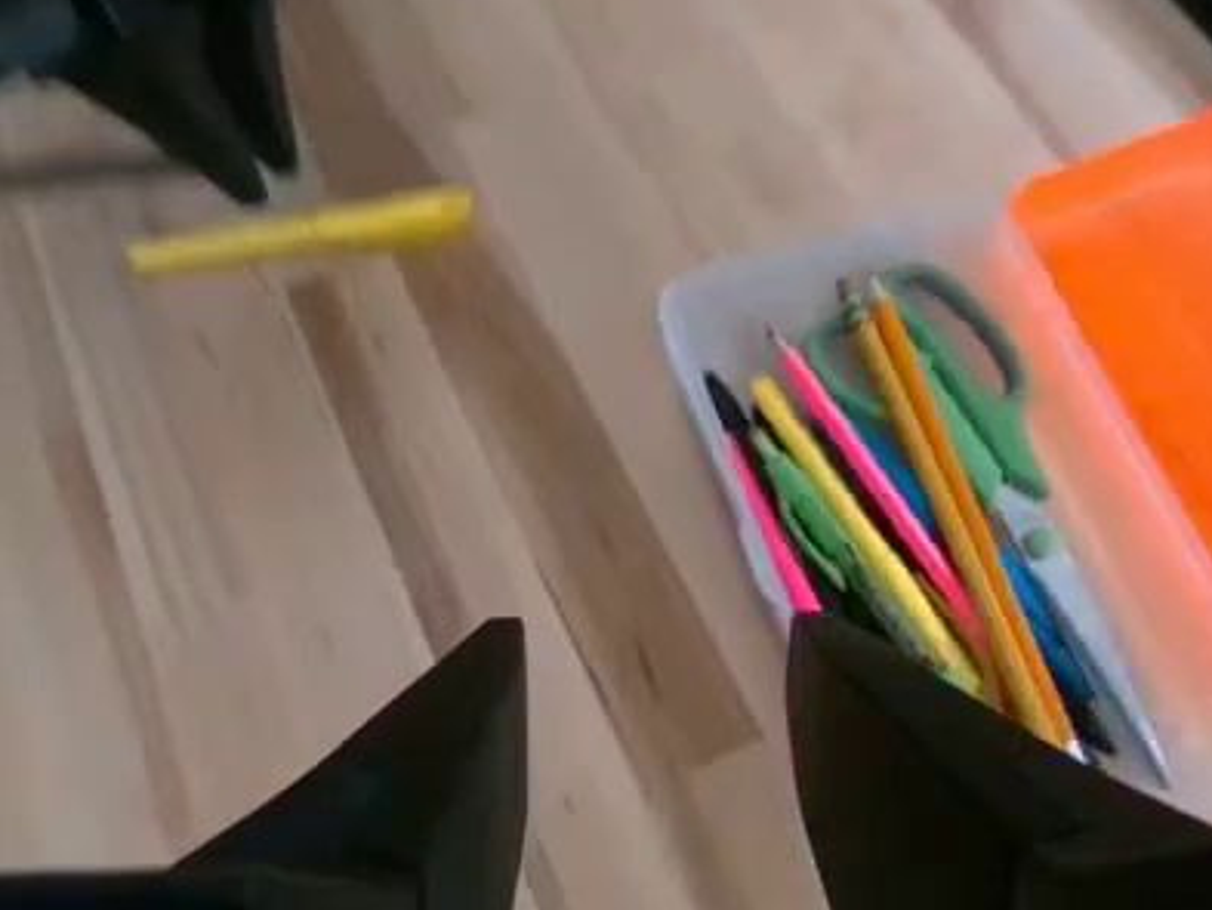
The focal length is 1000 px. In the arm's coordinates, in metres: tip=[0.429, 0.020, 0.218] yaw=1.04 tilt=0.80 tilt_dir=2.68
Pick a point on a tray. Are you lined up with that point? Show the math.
Tray: at (772, 328)
Where the gripper would land if lowered straight down: (644, 839)
Gap right in the picture ≈ 0.052 m
Gap up in the picture ≈ 0.176 m
Picture right, in the arm's axes = (cos(yaw), sin(yaw)) = (cos(1.04), sin(1.04)) = (0.506, 0.862)
Picture up, in the arm's axes = (-sin(yaw), cos(yaw)) = (-0.862, 0.506)
Move = gap right × picture right + gap up × picture up = 0.052 × (0.506, 0.862) + 0.176 × (-0.862, 0.506) = (-0.125, 0.134) m
Goal = tip + move = (0.429, 0.020) + (-0.125, 0.134) = (0.304, 0.154) m
Length of the move = √((-0.125)² + 0.134²) = 0.183 m
Lined up (within 0.02 m)? 0.183 ≥ 0.02, so no
